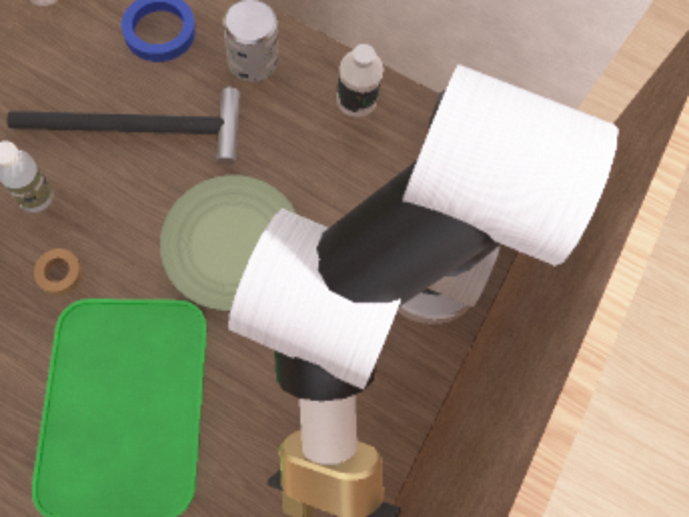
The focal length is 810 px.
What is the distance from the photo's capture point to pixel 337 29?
67.64 inches

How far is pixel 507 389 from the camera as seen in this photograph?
80.8 cm

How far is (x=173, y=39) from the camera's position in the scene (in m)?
1.178

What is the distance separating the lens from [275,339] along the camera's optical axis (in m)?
0.640

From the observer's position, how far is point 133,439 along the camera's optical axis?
1.003 meters

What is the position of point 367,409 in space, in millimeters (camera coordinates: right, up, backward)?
(28, -184, -1036)

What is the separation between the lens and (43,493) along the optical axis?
979 millimetres

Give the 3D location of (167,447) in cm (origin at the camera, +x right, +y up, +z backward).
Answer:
(-21.2, -22.3, -100.3)

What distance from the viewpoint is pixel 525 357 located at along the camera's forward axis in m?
0.800

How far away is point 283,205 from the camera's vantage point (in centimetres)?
109.3

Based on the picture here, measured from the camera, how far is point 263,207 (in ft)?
3.601

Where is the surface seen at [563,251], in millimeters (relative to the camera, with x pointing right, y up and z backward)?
(148, 6, -549)
